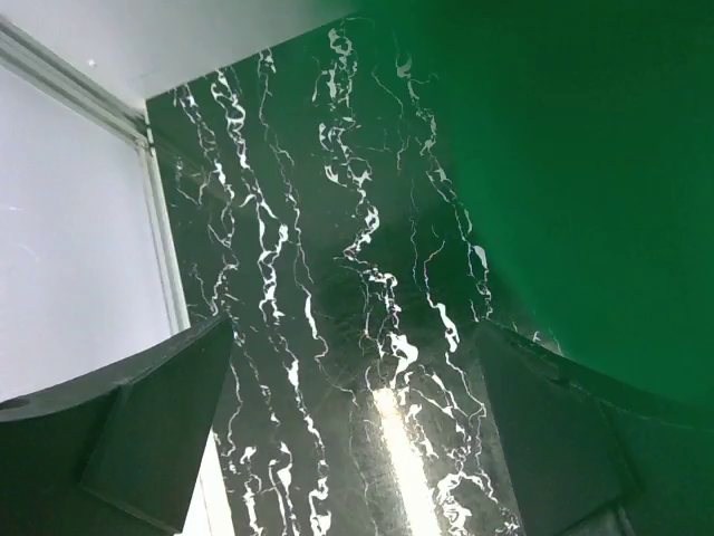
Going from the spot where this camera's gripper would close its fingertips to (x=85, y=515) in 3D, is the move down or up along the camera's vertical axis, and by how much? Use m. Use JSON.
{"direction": "down", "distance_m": 0.023}

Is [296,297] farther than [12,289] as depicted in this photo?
Yes

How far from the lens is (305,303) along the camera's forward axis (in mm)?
495

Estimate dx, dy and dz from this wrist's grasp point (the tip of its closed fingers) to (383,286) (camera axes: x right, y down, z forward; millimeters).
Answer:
(29, -4, 331)

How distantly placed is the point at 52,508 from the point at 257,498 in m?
0.460

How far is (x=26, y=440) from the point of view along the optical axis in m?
0.059

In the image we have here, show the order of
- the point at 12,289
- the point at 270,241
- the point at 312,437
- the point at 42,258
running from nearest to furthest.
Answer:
1. the point at 12,289
2. the point at 42,258
3. the point at 312,437
4. the point at 270,241

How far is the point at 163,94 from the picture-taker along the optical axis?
577 mm

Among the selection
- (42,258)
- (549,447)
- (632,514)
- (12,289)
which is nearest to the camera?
(632,514)

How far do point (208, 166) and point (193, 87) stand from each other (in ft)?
0.381

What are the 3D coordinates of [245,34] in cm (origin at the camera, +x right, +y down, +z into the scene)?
(-13.7, -28.9, 52.3)

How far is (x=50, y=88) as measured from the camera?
18.65 inches

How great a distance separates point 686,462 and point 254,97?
57.7 cm

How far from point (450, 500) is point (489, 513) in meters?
0.039

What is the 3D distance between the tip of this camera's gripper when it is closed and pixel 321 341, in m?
0.342

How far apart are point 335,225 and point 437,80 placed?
206 mm

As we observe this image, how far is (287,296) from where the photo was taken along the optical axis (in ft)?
1.640

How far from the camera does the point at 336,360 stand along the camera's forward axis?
47.8 cm

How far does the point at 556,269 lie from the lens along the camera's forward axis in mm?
439

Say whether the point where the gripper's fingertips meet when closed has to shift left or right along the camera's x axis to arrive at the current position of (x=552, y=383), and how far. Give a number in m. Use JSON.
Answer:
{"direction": "right", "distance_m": 0.044}

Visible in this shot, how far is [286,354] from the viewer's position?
0.490m

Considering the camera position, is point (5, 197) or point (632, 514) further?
point (5, 197)

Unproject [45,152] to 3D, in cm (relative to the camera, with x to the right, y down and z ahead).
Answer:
(-32.2, -12.3, 44.1)

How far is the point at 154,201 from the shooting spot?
1.823 feet

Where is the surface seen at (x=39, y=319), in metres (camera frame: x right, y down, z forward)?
(-0.279, 0.042, 0.376)

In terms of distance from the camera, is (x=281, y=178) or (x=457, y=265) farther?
(x=281, y=178)
